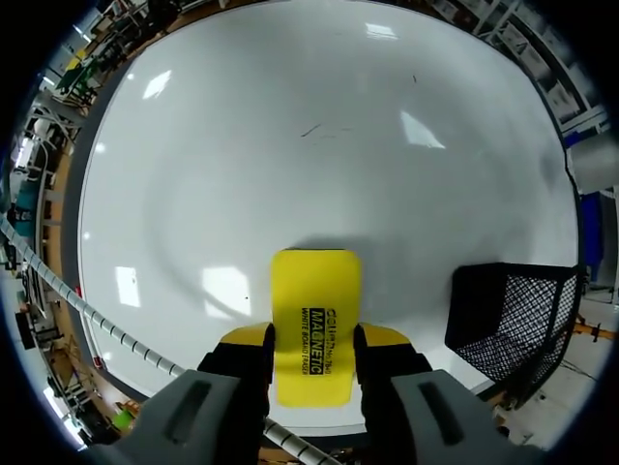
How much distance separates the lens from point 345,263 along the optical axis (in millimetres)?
108

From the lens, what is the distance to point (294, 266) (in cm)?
10.8

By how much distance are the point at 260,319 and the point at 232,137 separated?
14.2cm

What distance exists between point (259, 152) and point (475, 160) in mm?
192

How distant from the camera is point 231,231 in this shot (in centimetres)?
13.7

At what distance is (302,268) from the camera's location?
108mm

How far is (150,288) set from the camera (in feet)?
0.447

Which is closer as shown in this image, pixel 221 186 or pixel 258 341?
pixel 258 341

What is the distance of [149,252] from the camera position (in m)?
0.138

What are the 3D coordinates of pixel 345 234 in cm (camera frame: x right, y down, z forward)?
(2.1, -0.2, 13.6)

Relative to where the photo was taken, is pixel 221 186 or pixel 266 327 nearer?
pixel 266 327

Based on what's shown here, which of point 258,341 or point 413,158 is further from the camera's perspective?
point 413,158

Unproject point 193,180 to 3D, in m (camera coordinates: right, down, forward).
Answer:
(-0.097, -0.045, 0.139)

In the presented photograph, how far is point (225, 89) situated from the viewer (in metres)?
0.143

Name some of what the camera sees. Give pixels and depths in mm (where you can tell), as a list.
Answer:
- black mesh basket [513,325]
- yellow whiteboard eraser [316,285]: 106 mm

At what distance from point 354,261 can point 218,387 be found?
89mm

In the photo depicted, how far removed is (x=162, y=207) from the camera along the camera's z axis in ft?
0.456

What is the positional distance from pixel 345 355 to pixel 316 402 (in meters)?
0.041
